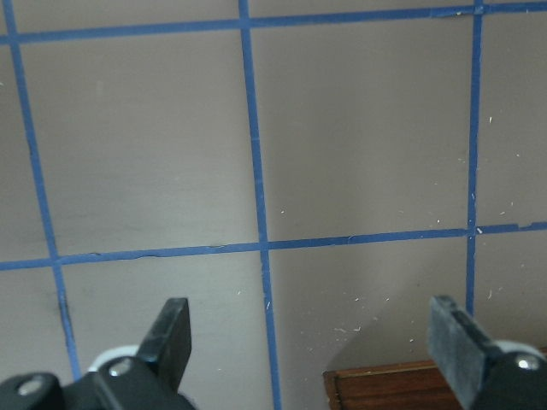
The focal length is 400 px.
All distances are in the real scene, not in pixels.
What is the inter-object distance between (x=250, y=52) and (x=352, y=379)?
1.262ft

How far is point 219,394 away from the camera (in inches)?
19.33

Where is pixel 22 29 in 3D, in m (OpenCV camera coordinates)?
(-0.265, -0.180, 0.408)

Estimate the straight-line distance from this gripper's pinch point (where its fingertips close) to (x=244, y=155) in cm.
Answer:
29.8

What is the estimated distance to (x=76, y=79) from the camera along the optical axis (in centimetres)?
41.9

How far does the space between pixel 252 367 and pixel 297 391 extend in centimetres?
6.4

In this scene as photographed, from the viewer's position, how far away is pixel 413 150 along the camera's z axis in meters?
0.44

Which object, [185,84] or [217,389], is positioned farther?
[217,389]

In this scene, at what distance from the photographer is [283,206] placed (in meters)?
0.45

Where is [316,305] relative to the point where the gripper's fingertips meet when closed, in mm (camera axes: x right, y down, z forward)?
(31, 81, 313)

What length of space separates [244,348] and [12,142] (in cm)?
34.8

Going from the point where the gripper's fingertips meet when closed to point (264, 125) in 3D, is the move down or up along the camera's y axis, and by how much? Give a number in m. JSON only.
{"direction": "up", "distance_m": 0.123}

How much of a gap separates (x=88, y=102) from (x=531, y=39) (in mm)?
474

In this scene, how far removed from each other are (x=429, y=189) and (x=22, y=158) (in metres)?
0.45

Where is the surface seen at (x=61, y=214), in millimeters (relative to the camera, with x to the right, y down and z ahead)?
(-245, 12, 446)

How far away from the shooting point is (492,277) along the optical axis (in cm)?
47.0

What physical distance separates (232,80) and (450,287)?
13.52 inches

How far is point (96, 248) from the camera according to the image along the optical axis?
17.89 inches

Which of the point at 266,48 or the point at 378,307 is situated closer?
the point at 266,48

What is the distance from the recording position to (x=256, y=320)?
18.67 inches

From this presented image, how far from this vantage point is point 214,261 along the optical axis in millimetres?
460

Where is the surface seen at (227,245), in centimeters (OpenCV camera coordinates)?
(-6.0, 4.8, 45.7)

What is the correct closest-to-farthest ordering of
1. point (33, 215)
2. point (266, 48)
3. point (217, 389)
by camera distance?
point (266, 48) → point (33, 215) → point (217, 389)

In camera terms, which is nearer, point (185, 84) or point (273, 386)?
point (185, 84)

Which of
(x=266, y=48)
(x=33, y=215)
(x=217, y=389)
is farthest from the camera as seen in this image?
(x=217, y=389)

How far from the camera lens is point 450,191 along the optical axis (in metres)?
0.45

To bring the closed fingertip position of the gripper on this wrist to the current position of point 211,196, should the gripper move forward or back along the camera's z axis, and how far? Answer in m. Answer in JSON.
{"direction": "forward", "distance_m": 0.287}
